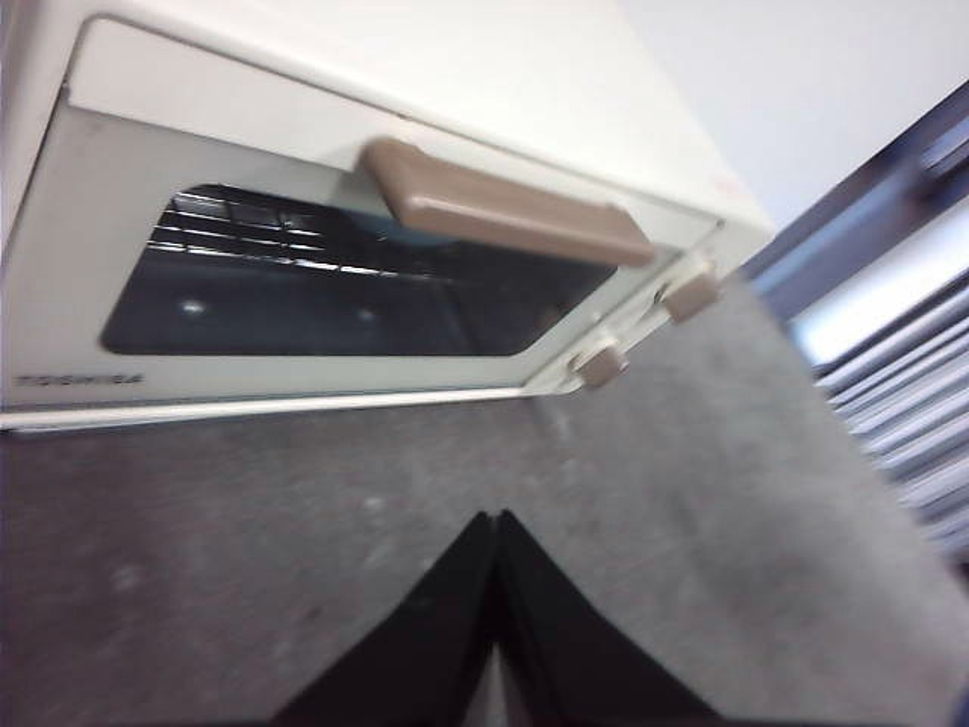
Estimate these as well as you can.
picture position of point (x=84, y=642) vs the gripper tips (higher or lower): lower
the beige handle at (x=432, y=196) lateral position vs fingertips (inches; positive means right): -0.8
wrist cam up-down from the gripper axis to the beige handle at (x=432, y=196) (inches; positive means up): 1.9
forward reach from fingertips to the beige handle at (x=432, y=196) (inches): 3.8
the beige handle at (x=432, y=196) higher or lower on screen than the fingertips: higher
